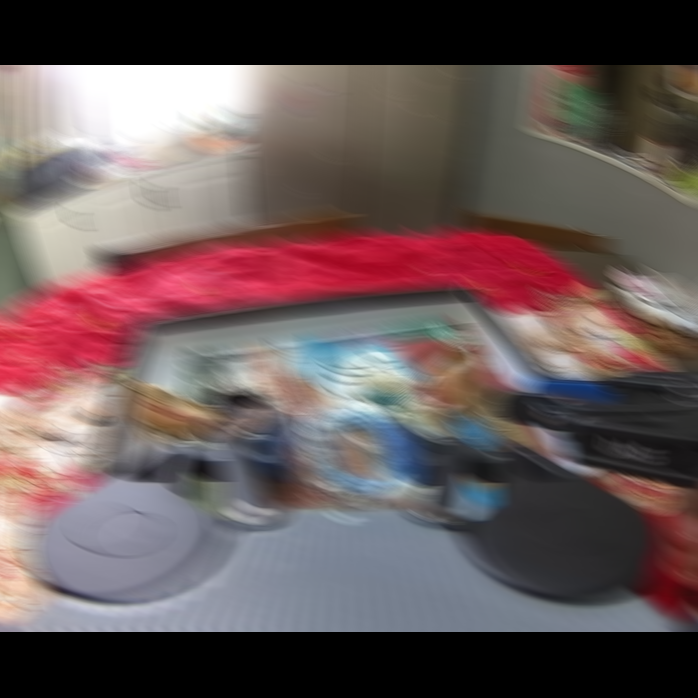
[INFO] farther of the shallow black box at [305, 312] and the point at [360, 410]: shallow black box at [305, 312]
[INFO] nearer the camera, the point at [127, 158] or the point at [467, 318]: point at [467, 318]
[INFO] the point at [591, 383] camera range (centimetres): 15.6
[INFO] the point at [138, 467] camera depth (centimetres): 7.3
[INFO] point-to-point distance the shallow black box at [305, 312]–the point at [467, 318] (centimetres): 16.1
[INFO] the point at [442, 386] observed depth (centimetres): 22.4
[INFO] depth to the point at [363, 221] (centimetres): 127.9
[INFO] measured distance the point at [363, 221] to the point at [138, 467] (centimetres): 132.6
